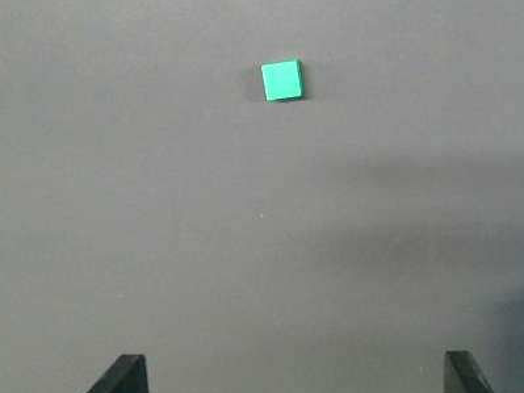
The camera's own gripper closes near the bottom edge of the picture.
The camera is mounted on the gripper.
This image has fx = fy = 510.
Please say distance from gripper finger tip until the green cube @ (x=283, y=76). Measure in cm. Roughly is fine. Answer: Approximately 40 centimetres.
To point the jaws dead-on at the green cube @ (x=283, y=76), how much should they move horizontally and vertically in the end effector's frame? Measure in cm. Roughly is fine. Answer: 4 centimetres left, 15 centimetres up.
